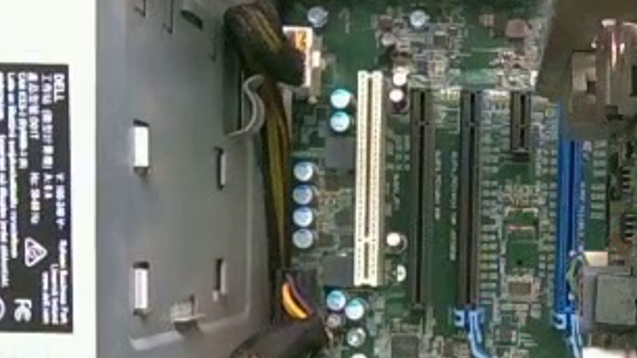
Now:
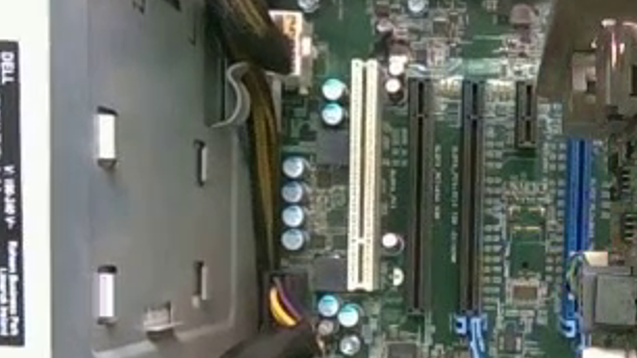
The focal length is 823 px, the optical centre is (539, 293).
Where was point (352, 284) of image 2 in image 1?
[358, 280]
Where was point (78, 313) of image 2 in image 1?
[117, 304]
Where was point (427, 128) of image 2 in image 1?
[428, 134]
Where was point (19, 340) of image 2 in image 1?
[68, 328]
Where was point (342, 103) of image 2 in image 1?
[349, 111]
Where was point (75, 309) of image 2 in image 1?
[115, 300]
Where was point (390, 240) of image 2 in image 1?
[393, 239]
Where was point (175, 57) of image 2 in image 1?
[199, 72]
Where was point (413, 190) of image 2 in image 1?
[415, 192]
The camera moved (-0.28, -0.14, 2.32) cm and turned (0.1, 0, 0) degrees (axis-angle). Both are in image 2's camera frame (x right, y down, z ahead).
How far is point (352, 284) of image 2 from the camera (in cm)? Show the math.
Same point in image 1: (358, 280)
Lens distortion: small
Without the rotation = (358, 280) rotated by (-0.1, 0, 0) degrees = (358, 281)
Parallax in x = 358 - 352 = 6 px, too small to triangulate
Depth ≈ 30.5 cm
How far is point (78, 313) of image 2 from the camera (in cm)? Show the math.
Same point in image 1: (117, 304)
Lens distortion: small
Without the rotation = (117, 304) rotated by (-0.1, 0, 0) degrees = (117, 305)
Parallax in x = 117 - 78 = 39 px
Pixels from centre = 117 - 539 = -422 px
Depth = (focal length * move right - pixels from centre * move ahead) / parallax = (823 * (-0.28) - (-422) * 2.32) / 39 = (-230.44 - (-979.04)) / 39 = 748.6 / 39 = 19.2 cm
